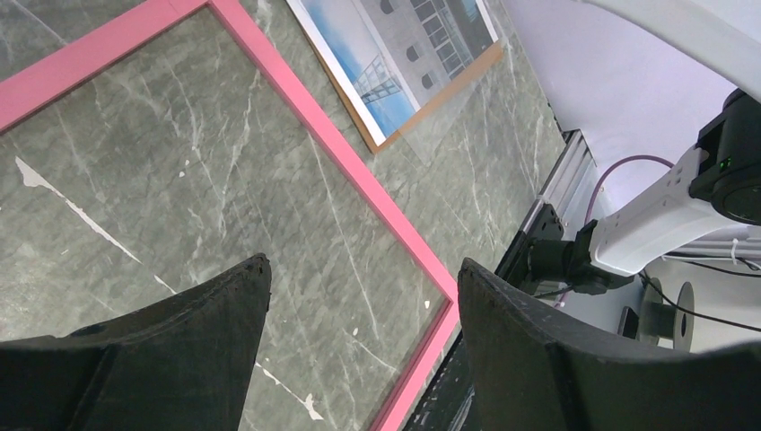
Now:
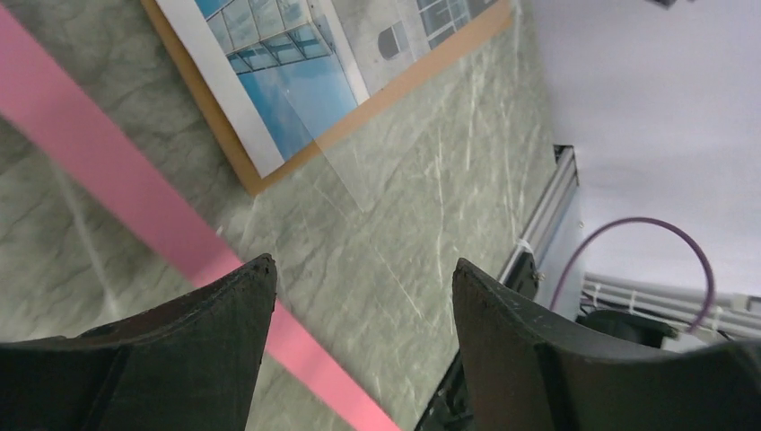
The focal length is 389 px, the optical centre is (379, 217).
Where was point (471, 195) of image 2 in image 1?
[493, 161]
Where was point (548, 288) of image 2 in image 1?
[573, 231]
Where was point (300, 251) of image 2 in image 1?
[396, 184]
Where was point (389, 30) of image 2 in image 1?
[426, 74]
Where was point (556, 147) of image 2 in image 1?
[566, 133]
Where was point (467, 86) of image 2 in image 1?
[479, 97]
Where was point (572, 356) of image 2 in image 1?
on the gripper
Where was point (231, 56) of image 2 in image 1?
[361, 97]
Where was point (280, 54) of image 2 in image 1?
[379, 93]
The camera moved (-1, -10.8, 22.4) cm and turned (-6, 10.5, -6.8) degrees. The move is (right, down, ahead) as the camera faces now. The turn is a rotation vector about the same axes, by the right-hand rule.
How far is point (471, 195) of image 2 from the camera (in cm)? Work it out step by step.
Same point in image 1: (493, 161)
Lens distortion: small
Corrected for the turn = (493, 161) rotated by (6, -10.5, 6.8) degrees = (428, 131)
Shift in y = 131 − 195 = -64 px
Pixels from centre = 131 − 217 = -86 px
Depth = (focal length × move down − pixels from centre × move ahead) ÷ shift = (389 × (-10.8) − (-86) × 22.4) ÷ (-64) = (-4201.2 − (-1926.4)) ÷ (-64) = -2274.8 ÷ (-64) = 35.5 cm
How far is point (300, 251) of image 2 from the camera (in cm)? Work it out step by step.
Same point in image 1: (396, 184)
Lens distortion: small
Corrected for the turn = (396, 184) rotated by (6, -10.5, 6.8) degrees = (331, 140)
Shift in y = 140 − 251 = -111 px
Pixels from centre = 140 − 217 = -77 px
Depth = (focal length × move down − pixels from centre × move ahead) ÷ shift = (389 × (-10.8) − (-77) × 22.4) ÷ (-111) = (-4201.2 − (-1724.8)) ÷ (-111) = -2476.4 ÷ (-111) = 22.3 cm
